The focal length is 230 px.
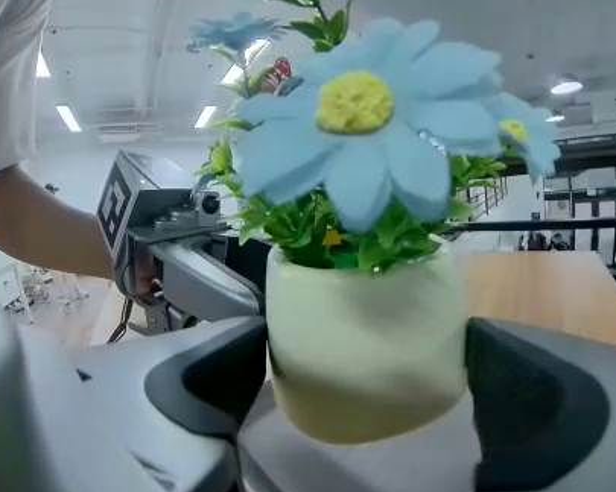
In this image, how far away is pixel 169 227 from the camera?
0.587 ft

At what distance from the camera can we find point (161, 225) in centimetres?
17.4

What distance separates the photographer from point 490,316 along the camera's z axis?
26.7 centimetres

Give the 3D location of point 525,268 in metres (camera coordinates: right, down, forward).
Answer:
(0.441, 0.067, 0.345)

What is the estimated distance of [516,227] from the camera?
1.731 feet

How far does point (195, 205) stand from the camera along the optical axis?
20.3cm

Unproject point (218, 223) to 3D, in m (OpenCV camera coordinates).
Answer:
(-0.086, -0.019, 0.222)

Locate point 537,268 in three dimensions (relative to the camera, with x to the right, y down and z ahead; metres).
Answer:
(0.456, 0.068, 0.323)

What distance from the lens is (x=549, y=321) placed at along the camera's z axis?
0.20 metres

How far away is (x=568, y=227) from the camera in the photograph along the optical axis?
1.285 ft

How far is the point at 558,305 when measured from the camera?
0.692ft

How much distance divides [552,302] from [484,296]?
0.374ft

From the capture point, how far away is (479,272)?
1.316 ft
